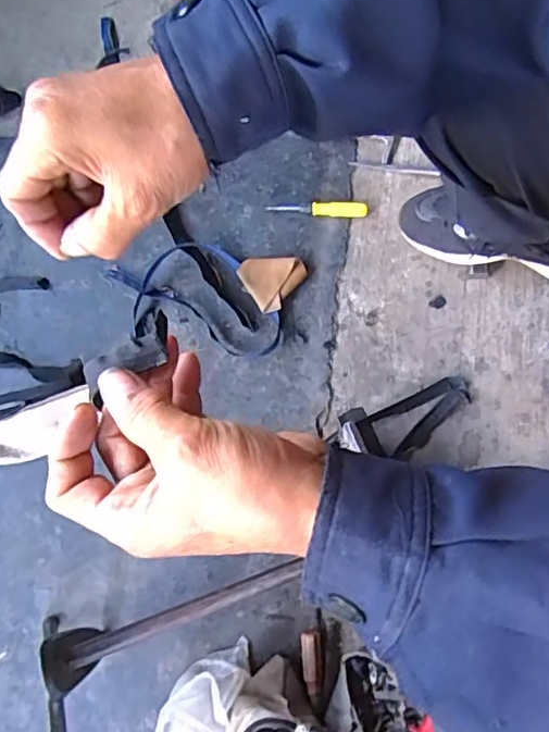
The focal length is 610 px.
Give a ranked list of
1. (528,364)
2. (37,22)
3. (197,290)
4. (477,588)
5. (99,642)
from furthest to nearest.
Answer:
1. (37,22)
2. (197,290)
3. (528,364)
4. (99,642)
5. (477,588)

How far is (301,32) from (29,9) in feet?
2.575

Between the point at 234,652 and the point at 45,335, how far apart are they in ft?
1.442

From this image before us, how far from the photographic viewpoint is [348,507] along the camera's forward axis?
0.869 feet

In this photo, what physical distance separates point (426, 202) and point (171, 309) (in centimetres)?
34.9

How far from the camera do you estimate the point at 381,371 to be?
75.4 centimetres

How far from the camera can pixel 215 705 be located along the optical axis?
651 mm

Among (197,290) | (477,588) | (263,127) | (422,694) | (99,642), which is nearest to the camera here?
(477,588)

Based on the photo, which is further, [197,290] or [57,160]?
[197,290]

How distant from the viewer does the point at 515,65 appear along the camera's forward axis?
0.969ft

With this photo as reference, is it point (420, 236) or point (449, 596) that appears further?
point (420, 236)

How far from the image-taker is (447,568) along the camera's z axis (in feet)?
0.837

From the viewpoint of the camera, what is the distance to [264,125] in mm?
302

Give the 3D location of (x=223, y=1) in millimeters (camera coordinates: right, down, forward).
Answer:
(-24, -178, 285)

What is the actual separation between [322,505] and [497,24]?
25.1 centimetres

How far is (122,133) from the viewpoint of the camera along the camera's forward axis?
0.279 m

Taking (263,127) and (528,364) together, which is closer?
(263,127)

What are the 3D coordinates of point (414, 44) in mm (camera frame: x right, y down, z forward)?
(68, -155, 275)

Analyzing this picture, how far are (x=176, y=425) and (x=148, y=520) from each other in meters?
0.046

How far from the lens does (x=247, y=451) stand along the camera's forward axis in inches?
10.65

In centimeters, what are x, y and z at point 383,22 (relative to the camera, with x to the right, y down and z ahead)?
(5.1, -16.1, 26.7)

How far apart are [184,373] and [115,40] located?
0.735 m

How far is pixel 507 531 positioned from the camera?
0.254m
